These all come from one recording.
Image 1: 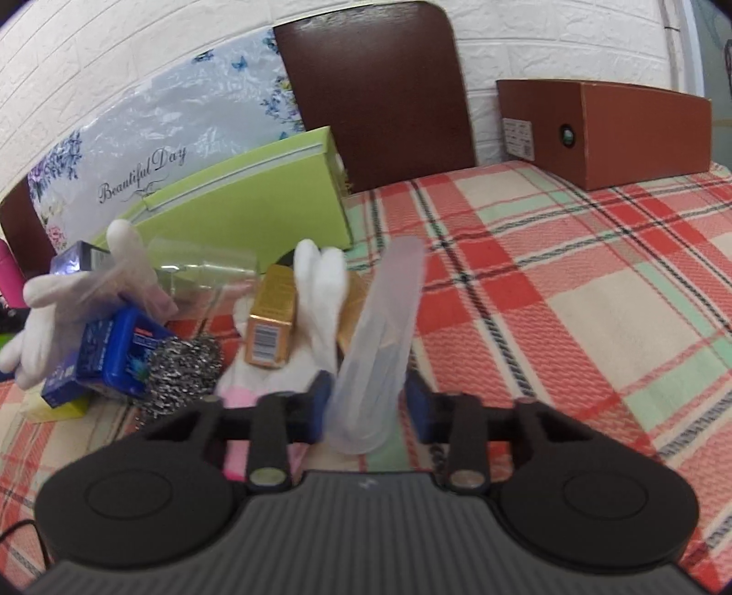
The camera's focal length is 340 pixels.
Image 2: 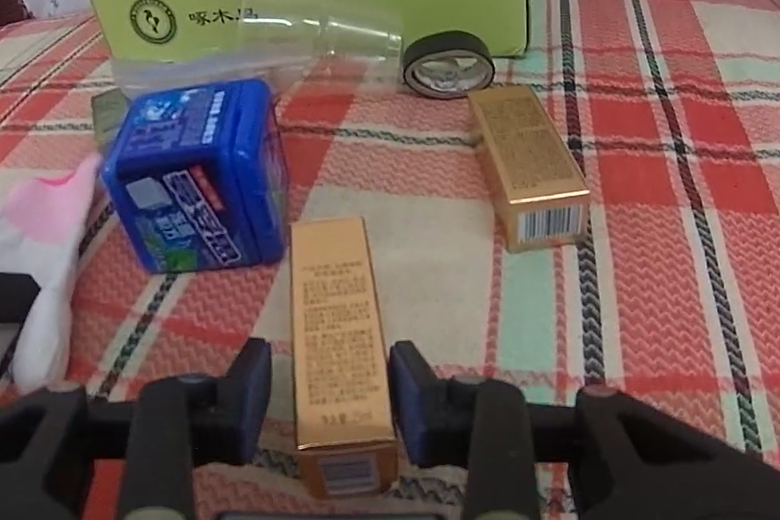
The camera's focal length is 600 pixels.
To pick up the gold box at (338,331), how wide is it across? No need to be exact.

Around 21 millimetres

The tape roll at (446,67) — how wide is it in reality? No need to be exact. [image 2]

Around 46 millimetres

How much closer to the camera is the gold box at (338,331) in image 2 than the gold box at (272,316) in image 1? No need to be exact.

46 millimetres

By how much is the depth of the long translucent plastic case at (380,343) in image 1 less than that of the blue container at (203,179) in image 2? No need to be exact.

55 millimetres

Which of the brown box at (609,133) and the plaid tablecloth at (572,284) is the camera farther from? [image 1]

The brown box

